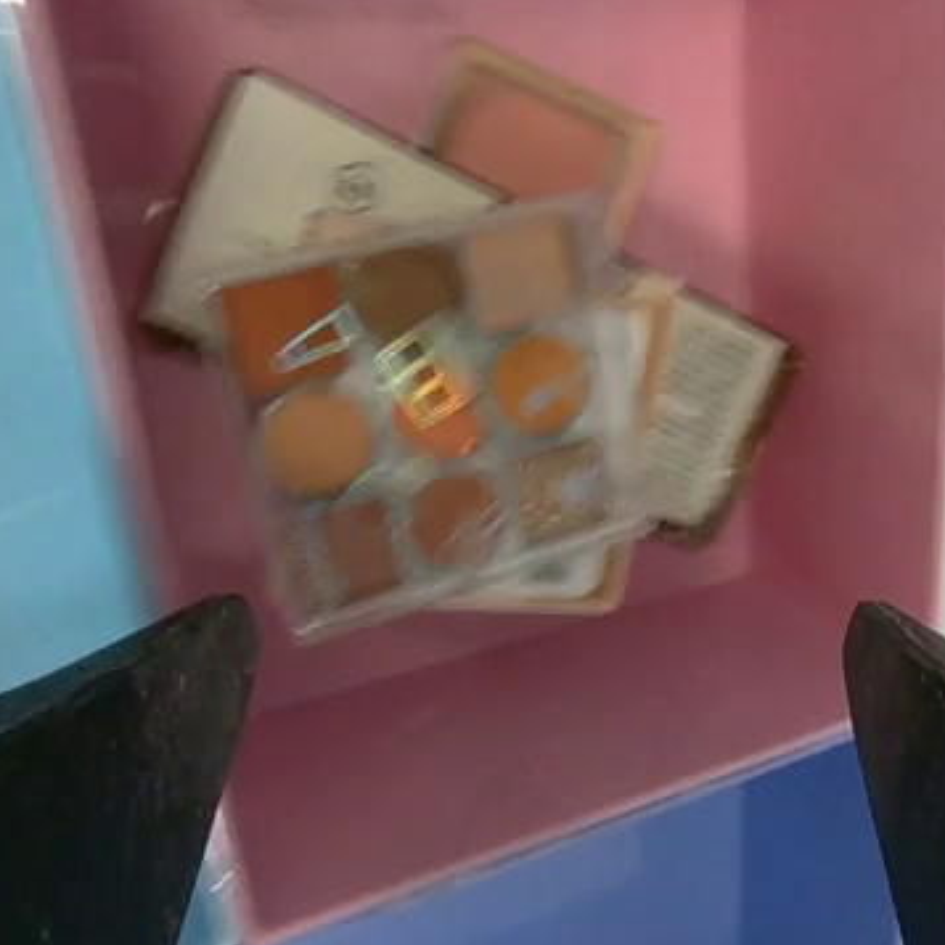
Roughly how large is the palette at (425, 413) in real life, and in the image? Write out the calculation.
Actual size ≈ 6.9 cm
Edges: (253, 458), (630, 362)
Size in pixels = √((630 - 253)² + (458 - 362)²) = 389 px
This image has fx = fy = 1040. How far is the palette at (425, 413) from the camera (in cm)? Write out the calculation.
Distance from the camera = focal length × actual size / size in pixels = 1040 × 6.9 / 389 = 18.4 cm
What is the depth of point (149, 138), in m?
0.184
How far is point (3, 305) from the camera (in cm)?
18.4
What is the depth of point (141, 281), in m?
0.191
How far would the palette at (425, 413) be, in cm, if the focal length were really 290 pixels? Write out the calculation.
Distance from the camera = focal length × actual size / size in pixels = 290 × 6.9 / 389 = 5.1 cm
